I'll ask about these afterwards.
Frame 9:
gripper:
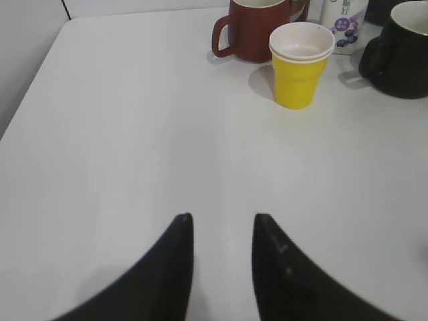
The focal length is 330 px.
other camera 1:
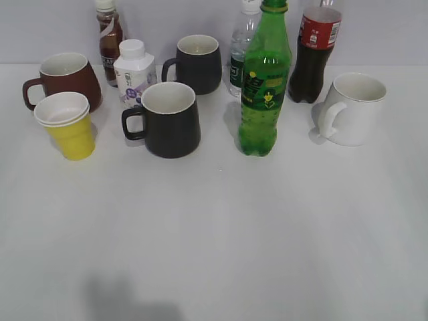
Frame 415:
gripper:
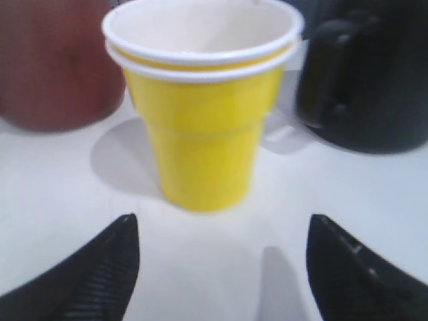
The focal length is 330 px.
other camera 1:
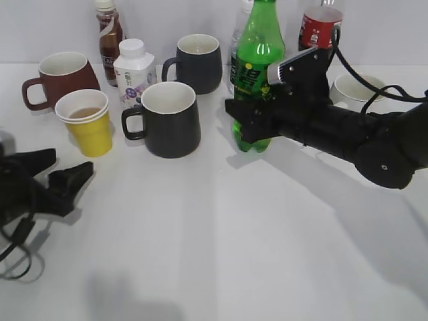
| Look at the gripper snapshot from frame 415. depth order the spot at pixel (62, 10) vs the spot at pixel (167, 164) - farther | spot at pixel (62, 10) |
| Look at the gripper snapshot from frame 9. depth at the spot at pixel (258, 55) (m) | 0.47 |
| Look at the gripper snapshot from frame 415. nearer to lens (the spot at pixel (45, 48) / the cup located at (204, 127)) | cup located at (204, 127) |
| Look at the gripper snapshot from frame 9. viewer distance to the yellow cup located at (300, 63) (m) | 0.36 |
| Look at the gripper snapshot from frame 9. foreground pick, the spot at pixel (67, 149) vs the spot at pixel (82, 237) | spot at pixel (82, 237) |
